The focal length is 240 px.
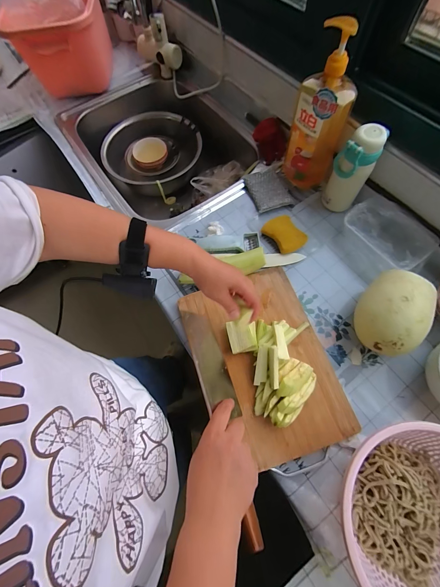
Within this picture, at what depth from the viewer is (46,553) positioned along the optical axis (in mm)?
150

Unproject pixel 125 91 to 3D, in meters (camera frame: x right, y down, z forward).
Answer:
(-0.324, -0.693, 0.843)

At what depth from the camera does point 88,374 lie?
26.0 centimetres

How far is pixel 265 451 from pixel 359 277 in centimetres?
39.8

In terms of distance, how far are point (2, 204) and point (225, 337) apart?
0.369 metres

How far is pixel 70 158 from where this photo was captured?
2.393ft

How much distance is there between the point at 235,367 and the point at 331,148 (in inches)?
20.85

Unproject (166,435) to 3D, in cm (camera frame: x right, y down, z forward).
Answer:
(-7.7, 20.2, 34.9)

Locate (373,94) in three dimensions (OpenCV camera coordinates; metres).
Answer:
(0.299, -0.388, 0.477)

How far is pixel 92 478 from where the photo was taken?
0.673 ft

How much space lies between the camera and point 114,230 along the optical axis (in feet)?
0.972

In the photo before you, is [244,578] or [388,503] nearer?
[388,503]

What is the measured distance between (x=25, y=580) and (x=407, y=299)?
1.670 feet

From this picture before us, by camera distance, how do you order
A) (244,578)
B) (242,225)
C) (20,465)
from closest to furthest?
(20,465), (244,578), (242,225)

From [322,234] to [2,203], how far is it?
0.570m

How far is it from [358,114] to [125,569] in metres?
0.782

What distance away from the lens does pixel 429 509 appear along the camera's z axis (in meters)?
0.349

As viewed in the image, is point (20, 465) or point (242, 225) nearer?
point (20, 465)

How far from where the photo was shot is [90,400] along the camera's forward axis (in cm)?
24.4

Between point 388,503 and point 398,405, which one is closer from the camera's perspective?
point 388,503

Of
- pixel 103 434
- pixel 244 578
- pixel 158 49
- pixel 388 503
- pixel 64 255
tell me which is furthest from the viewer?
pixel 158 49

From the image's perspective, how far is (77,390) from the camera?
231 mm

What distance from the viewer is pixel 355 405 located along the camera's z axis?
0.443m
